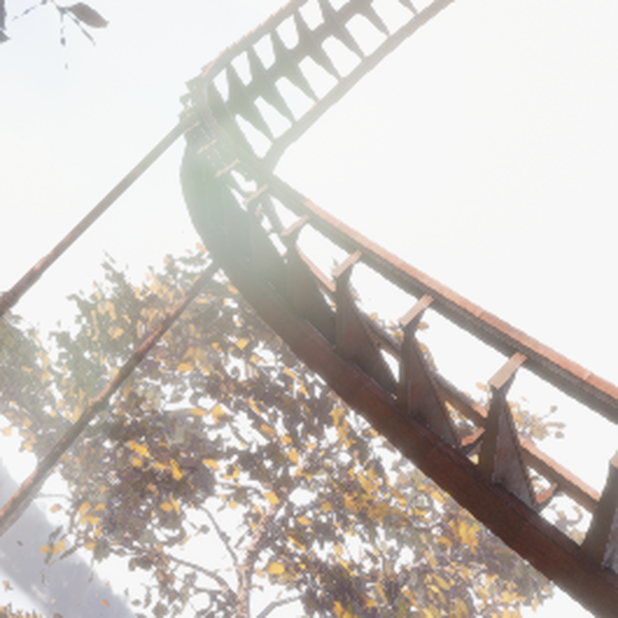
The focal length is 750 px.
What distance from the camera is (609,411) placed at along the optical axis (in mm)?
6094

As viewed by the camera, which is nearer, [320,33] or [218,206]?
[218,206]

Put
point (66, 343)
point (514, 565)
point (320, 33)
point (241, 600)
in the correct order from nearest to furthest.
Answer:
point (320, 33)
point (241, 600)
point (514, 565)
point (66, 343)

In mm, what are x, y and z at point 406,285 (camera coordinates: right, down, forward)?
(833, -293, 7231)

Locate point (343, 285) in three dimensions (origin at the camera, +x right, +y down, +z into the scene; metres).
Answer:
(0.29, -0.30, 7.60)

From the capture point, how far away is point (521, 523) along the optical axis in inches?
265

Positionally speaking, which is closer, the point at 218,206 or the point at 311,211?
the point at 311,211

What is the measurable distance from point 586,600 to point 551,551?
1.16ft

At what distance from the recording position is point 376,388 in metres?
7.82

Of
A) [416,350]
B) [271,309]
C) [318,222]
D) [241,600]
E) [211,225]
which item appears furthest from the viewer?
[241,600]

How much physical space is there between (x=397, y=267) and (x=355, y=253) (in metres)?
0.51

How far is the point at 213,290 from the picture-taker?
125 feet

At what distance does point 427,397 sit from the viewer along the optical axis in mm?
7613

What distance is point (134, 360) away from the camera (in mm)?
11033

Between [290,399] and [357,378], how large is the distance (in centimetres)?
2990

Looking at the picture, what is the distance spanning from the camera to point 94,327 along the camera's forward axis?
68312mm

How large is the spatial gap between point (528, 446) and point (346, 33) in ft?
36.7

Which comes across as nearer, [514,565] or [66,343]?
[514,565]

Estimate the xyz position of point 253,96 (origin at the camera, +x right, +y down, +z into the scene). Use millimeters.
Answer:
(-1191, -4529, 15285)

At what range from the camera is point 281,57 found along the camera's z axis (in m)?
15.7

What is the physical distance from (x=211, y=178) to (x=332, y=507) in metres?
37.8

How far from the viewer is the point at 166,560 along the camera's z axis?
4598 centimetres

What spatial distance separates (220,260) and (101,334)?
6180cm
